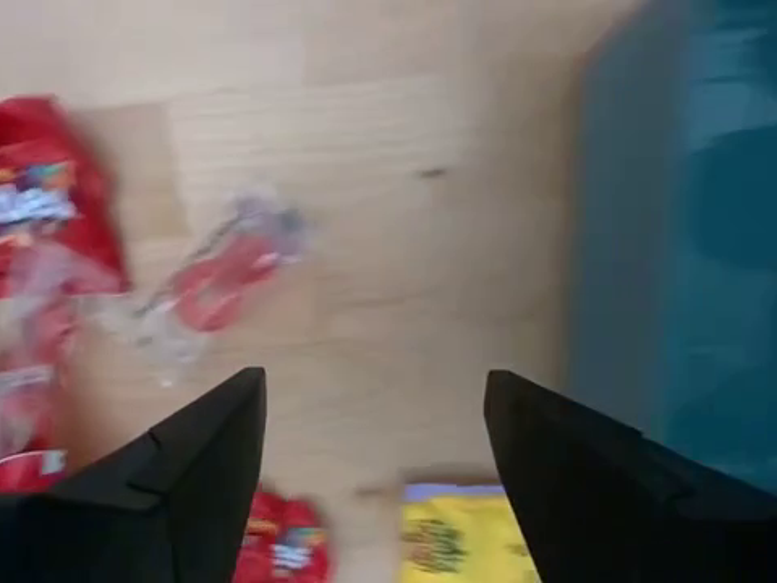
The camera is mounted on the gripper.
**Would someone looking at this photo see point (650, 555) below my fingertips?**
yes

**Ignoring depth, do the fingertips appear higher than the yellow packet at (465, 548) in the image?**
yes

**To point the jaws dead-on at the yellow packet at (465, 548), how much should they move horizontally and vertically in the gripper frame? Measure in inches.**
right by 1.8, down by 4.6

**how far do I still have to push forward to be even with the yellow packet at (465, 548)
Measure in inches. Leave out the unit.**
2.7

